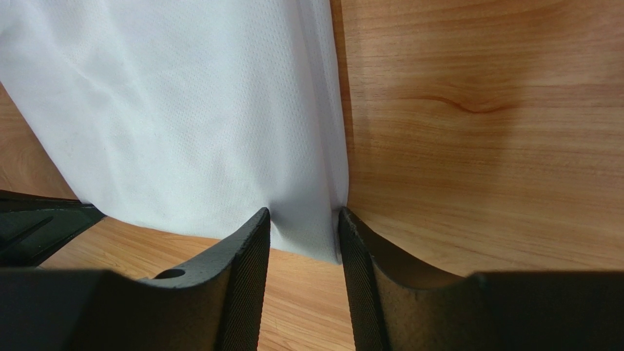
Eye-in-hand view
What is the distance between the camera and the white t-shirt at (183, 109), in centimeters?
15.6cm
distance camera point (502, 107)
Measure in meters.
0.102m
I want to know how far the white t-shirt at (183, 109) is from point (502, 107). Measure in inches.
5.4in
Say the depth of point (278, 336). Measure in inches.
9.0in
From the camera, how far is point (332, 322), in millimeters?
191mm
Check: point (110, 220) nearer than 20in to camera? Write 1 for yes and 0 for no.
1
